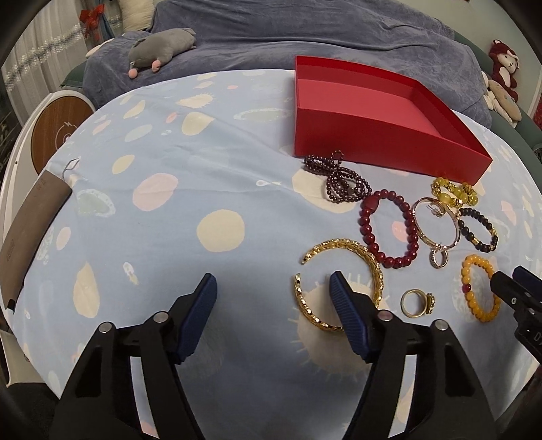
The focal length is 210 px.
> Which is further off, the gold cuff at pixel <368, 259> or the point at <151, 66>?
The point at <151, 66> lies farther out.
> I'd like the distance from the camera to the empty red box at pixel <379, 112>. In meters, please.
That's 0.248 meters.
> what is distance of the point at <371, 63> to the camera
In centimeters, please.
It's 62.4 centimeters away.
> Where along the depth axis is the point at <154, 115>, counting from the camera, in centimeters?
Approximately 25.5 centimeters.
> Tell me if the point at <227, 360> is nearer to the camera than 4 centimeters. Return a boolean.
False
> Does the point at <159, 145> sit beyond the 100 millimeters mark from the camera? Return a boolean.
True
